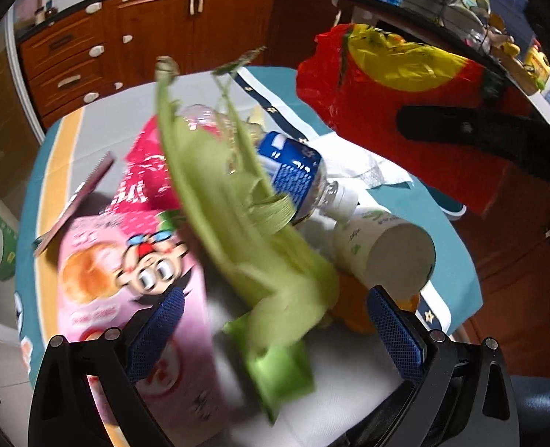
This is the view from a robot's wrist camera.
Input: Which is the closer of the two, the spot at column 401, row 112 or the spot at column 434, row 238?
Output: The spot at column 401, row 112.
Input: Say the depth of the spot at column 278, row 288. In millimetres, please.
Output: 113 mm.
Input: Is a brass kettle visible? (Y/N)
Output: N.
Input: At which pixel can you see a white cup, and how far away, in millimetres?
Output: column 387, row 252, 129 mm
